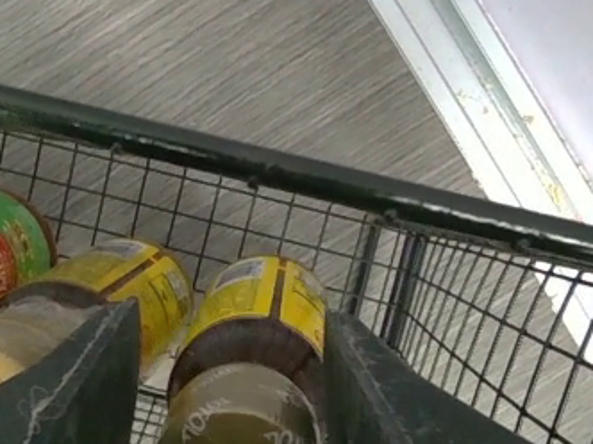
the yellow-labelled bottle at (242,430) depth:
116 millimeters.
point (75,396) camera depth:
95 millimeters.
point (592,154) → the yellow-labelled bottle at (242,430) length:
256 millimeters.
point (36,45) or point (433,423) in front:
Point (433,423).
